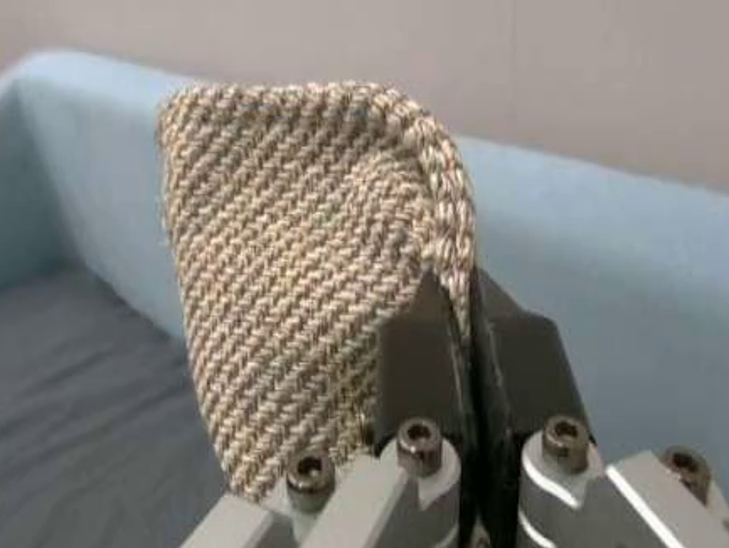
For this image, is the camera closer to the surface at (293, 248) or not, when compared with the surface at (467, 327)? no
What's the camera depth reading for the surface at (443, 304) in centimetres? 12.4 centimeters
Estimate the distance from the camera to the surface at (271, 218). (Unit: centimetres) 16.3 centimeters
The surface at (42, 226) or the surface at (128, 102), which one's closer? the surface at (128, 102)
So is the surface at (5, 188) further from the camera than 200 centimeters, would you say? no
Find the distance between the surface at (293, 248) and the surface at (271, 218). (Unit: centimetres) 1.0 centimeters
